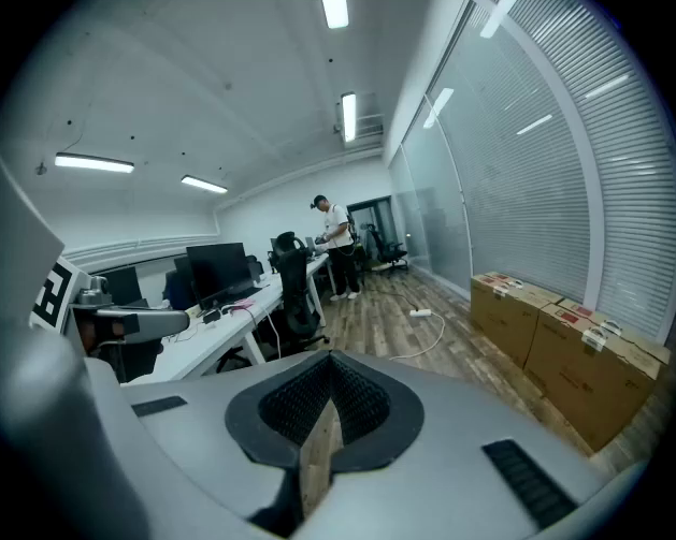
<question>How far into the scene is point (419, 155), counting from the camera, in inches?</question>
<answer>72.4</answer>
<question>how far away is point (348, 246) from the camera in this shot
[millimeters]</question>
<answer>2493</answer>
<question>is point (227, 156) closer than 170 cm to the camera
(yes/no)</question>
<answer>no</answer>
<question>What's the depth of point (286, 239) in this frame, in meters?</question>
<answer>1.148</answer>
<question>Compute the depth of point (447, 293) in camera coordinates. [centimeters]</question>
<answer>189.9</answer>
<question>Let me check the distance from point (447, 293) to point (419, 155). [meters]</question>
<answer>1.925</answer>
